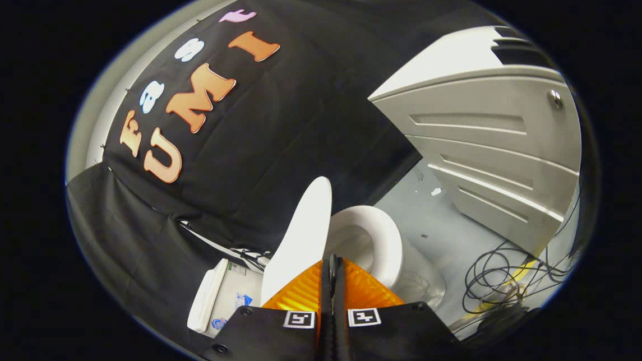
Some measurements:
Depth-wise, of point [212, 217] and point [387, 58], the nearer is point [387, 58].
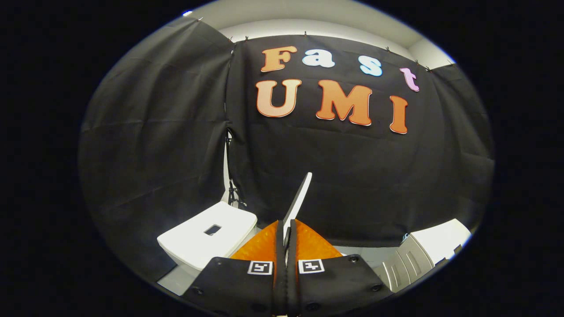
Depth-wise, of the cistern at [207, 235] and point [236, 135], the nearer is the cistern at [207, 235].
